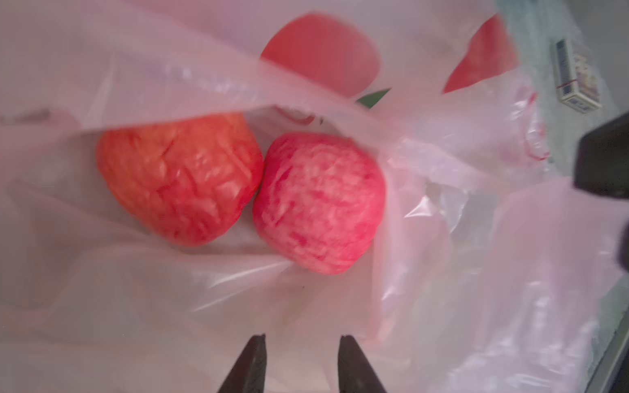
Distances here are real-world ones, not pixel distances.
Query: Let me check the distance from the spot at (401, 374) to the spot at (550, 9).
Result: 0.523m
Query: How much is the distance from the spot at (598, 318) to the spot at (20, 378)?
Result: 0.492m
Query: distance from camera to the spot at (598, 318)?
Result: 0.317m
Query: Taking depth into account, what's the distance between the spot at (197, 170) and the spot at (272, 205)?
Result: 0.042m
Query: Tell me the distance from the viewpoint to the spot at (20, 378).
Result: 0.123m
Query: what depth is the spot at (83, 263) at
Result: 0.139m
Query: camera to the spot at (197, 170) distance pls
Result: 0.119m
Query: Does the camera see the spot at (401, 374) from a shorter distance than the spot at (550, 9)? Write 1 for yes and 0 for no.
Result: 1
